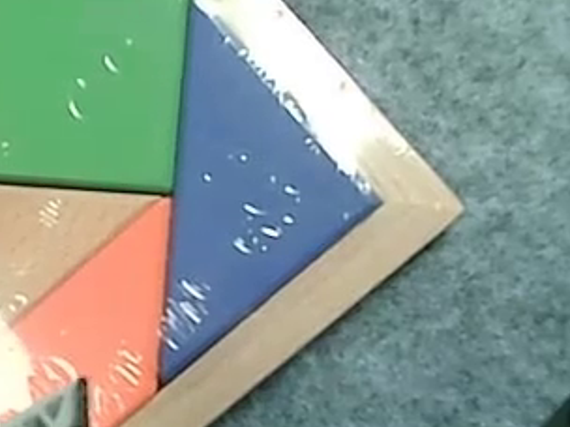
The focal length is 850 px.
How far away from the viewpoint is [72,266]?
0.607ft

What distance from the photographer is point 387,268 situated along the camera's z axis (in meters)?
0.19

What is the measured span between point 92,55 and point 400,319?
3.51 inches

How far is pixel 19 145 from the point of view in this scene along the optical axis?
0.19 meters

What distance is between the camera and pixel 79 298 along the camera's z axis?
7.28 inches

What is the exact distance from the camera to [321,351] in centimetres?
18.8

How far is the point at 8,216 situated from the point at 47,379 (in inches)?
1.49

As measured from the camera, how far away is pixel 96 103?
18.8 centimetres

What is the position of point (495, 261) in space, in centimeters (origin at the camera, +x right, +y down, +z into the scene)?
(4.5, 1.1, 19.2)

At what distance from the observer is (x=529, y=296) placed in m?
0.19

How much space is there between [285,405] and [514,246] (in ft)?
0.20

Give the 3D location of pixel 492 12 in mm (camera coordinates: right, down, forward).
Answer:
(44, -43, 197)

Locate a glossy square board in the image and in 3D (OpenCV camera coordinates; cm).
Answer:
[407,206], at (2.6, -0.1, 18.8)

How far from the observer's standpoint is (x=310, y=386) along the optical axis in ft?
0.61
